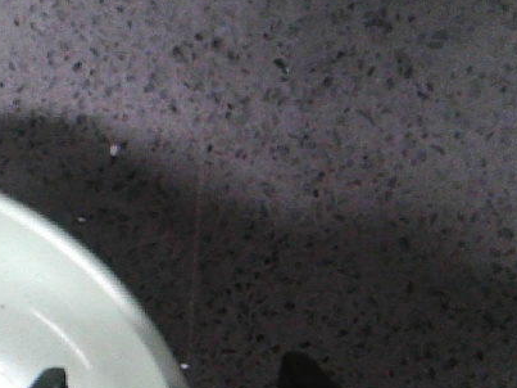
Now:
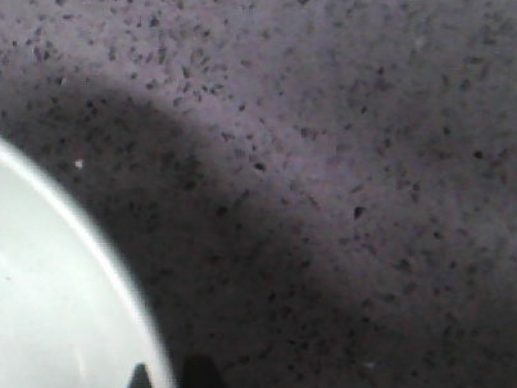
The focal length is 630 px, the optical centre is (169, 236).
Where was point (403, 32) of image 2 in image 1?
out of view
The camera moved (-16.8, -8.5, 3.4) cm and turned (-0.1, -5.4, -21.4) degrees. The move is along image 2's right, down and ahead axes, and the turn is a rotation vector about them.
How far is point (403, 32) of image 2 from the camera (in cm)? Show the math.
In image 1: out of view, so can't triangulate
Estimated depth: about 15.0 cm
